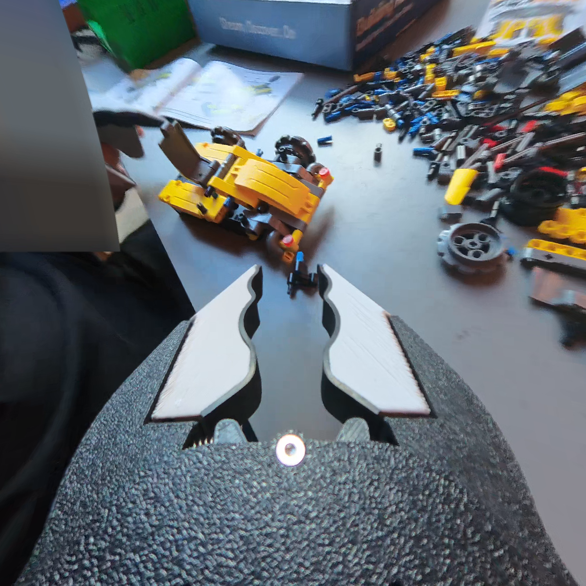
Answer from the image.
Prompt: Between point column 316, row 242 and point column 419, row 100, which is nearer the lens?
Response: point column 316, row 242

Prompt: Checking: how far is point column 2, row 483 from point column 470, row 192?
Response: roughly 35.6 cm

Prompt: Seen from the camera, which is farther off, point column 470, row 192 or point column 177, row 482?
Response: point column 470, row 192

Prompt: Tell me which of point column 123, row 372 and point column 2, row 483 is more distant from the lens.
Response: point column 123, row 372

